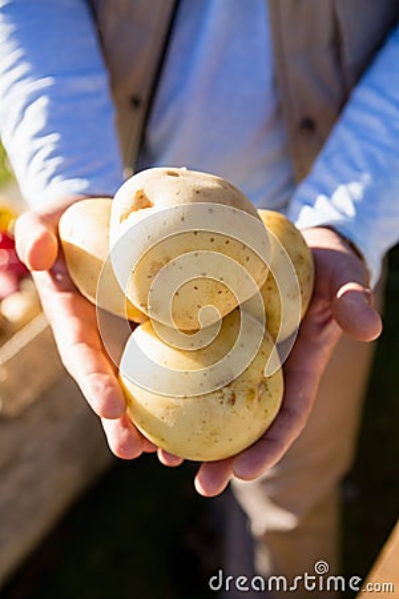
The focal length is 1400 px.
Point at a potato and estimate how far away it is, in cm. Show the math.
Location: (202, 386)
Edge pixels: (124, 390), (282, 384)
Size in pixels = √((282 - 124)² + (390 - 384)²) = 158 px
Physical size ≈ 8.0 cm
Distance from the camera = focal length × physical size / size in pixels = 1400 × 8.0 / 158 = 70.9 cm
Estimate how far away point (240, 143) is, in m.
0.881
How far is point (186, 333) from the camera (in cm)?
70.3
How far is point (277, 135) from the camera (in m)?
0.885
